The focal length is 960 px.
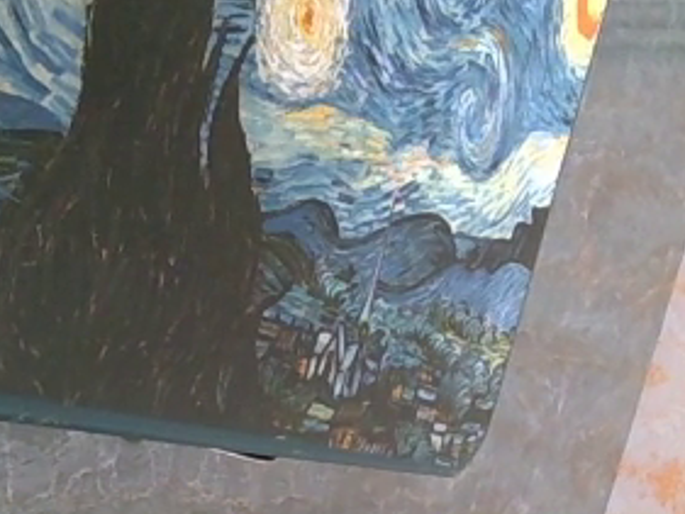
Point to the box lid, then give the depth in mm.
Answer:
(237,93), 125 mm

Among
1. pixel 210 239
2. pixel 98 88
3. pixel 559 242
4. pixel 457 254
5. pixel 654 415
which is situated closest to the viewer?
pixel 98 88

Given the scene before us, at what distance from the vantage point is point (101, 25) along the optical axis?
0.337 ft

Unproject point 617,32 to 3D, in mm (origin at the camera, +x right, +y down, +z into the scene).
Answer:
(128, -106, 496)

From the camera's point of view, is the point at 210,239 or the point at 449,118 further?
the point at 449,118

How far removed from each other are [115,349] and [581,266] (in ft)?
1.394

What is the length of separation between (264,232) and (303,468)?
7.31 inches

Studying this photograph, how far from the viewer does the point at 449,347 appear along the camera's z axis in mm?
198

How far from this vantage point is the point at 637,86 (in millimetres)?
536

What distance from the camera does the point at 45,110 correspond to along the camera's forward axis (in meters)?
0.098

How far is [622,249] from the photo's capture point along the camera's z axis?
0.571 metres

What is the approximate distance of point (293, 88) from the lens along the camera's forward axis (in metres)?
0.136

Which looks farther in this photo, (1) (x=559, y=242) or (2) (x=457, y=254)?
(1) (x=559, y=242)

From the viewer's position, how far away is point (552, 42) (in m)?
0.213

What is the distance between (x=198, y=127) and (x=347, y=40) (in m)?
0.035

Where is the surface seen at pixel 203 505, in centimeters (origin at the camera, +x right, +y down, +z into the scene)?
(-3.9, 7.0, 26.2)

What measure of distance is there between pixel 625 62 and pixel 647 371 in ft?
0.991

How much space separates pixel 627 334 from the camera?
619 mm
